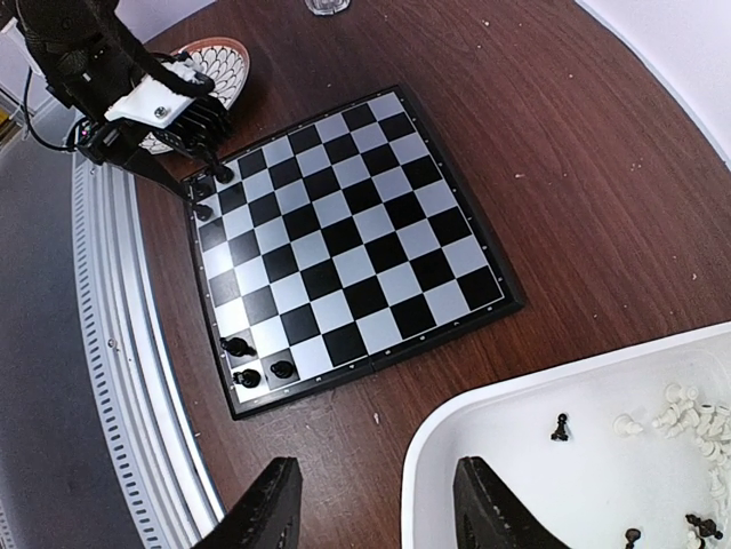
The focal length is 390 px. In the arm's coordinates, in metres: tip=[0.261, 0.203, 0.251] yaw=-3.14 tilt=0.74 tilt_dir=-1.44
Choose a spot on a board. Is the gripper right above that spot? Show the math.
Board: pixel (346, 256)
Spot straight below the gripper: (410, 422)
Offset right in the picture ≈ -0.053 m
Offset up in the picture ≈ 0.149 m
Picture right, in the arm's axes = (cos(yaw), sin(yaw)) = (cos(-3.14), sin(-3.14)) = (-1.000, -0.002)
Picture up, in the arm's axes = (-sin(yaw), cos(yaw)) = (0.002, -1.000)
Move = offset right × picture right + offset up × picture up = -0.053 × (-1.000, -0.002) + 0.149 × (0.002, -1.000) = (0.053, -0.149) m
New position = tip + move = (0.261, 0.203) + (0.053, -0.149) = (0.314, 0.054) m
Length of the move = √(0.053² + (-0.149)²) = 0.158 m
Lined up (within 0.02 m)? 0.158 ≥ 0.02, so no
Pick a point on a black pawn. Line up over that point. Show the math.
Black pawn: pixel (237, 348)
Spot straight below the gripper: (410, 422)
Offset right in the picture ≈ -0.153 m
Offset up in the picture ≈ 0.065 m
Picture right, in the arm's axes = (cos(yaw), sin(yaw)) = (cos(-3.14), sin(-3.14)) = (-1.000, -0.002)
Picture up, in the arm's axes = (-sin(yaw), cos(yaw)) = (0.002, -1.000)
Move = offset right × picture right + offset up × picture up = -0.153 × (-1.000, -0.002) + 0.065 × (0.002, -1.000) = (0.153, -0.065) m
New position = tip + move = (0.261, 0.203) + (0.153, -0.065) = (0.414, 0.138) m
Length of the move = √(0.153² + (-0.065)²) = 0.166 m
Lined up to begin with (within 0.02 m)? 0.166 ≥ 0.02, so no
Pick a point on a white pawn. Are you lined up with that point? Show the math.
White pawn: pixel (625, 426)
Spot straight below the gripper: (410, 422)
Offset right in the picture ≈ 0.199 m
Offset up in the picture ≈ -0.023 m
Picture right, in the arm's axes = (cos(yaw), sin(yaw)) = (cos(-3.14), sin(-3.14)) = (-1.000, -0.002)
Picture up, in the arm's axes = (-sin(yaw), cos(yaw)) = (0.002, -1.000)
Move = offset right × picture right + offset up × picture up = 0.199 × (-1.000, -0.002) + (-0.023) × (0.002, -1.000) = (-0.199, 0.023) m
New position = tip + move = (0.261, 0.203) + (-0.199, 0.023) = (0.062, 0.226) m
Length of the move = √((-0.199)² + 0.023²) = 0.200 m
Lined up (within 0.02 m)? 0.200 ≥ 0.02, so no
